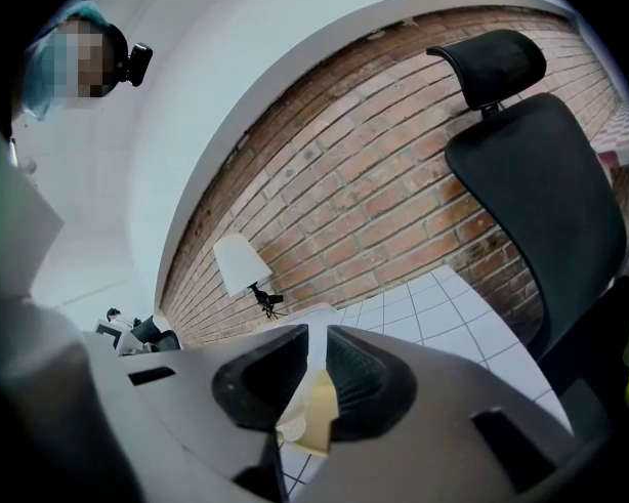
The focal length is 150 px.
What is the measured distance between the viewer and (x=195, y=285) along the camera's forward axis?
90.6 cm

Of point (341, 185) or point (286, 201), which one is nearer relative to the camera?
point (341, 185)

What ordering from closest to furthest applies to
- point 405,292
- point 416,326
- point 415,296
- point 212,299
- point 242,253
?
point 416,326
point 415,296
point 405,292
point 242,253
point 212,299

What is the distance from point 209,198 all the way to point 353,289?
74.4 cm

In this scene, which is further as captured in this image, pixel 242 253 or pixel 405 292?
pixel 242 253

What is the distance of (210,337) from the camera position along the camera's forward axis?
1.037m

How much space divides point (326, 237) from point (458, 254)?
0.373 meters

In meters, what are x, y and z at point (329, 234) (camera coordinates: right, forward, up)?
(0.044, 0.452, 0.051)

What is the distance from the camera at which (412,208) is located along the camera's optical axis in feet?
1.139

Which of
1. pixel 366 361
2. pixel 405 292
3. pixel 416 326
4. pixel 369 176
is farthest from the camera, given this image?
pixel 369 176

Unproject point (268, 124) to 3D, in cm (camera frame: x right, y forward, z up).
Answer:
(-16.0, 44.0, 44.1)

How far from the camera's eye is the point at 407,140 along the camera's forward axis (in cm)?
30.9

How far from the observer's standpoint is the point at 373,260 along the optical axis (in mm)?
418

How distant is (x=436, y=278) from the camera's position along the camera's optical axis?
0.969 ft

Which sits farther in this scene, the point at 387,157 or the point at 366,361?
the point at 387,157

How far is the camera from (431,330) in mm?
190

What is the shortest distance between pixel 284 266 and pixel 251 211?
0.242 metres

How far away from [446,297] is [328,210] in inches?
13.95

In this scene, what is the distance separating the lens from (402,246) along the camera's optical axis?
0.378 metres

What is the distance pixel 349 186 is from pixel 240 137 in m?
0.434

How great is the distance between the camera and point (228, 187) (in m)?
0.573

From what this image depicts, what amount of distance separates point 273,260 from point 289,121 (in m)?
0.483

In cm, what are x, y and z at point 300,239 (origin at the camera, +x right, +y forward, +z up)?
(-4.4, 49.4, 4.0)
